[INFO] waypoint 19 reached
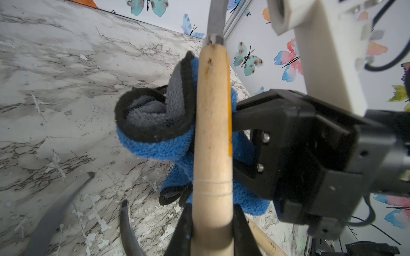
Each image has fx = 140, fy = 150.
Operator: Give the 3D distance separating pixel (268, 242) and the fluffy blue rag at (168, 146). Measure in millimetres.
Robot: 307mm
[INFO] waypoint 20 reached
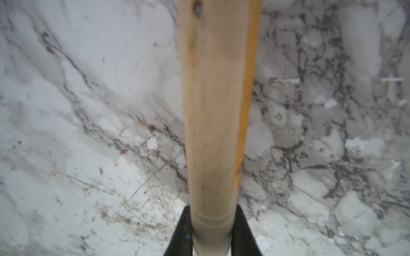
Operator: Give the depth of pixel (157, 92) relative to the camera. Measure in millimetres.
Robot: 78mm
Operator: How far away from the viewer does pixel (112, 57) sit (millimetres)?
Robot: 74mm
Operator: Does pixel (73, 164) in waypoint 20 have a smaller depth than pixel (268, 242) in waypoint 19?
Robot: yep
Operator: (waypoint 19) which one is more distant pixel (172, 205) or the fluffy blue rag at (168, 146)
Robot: pixel (172, 205)
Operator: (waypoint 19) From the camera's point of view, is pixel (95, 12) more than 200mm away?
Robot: yep
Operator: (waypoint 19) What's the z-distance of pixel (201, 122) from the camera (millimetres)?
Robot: 81mm
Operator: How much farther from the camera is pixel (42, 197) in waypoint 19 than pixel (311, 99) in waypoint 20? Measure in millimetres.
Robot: 80mm
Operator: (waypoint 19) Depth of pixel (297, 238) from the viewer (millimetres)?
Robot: 360mm
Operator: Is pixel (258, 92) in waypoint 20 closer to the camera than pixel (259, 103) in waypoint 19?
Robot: yep
